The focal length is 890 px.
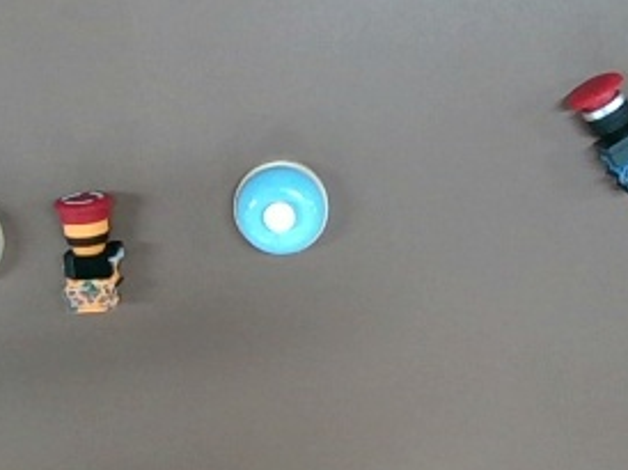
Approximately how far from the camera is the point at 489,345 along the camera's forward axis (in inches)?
24.82

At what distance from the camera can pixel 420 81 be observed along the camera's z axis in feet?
1.94

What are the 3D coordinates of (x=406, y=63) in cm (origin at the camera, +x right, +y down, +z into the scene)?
(6.2, -11.4, 58.8)

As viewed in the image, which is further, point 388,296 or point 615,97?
point 388,296

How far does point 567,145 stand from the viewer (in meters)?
0.60

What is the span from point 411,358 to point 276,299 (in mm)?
105

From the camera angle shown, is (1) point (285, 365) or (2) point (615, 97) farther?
(1) point (285, 365)

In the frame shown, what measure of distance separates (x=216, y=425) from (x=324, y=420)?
78 mm

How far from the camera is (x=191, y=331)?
62.9 cm

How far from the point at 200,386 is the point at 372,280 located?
145 millimetres

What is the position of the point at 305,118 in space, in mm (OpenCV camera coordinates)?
(-5, -79, 597)

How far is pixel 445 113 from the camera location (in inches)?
23.44

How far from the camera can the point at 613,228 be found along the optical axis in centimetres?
61.2

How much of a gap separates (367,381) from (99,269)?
20.4 centimetres

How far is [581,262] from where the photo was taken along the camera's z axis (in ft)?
2.02

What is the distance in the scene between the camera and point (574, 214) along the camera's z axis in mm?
610

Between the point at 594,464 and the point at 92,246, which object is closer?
the point at 92,246

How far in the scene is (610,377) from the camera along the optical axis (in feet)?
2.08

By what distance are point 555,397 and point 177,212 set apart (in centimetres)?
30.0

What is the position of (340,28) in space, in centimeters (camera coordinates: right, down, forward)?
(1.7, -13.6, 58.3)

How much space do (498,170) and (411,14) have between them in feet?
0.40
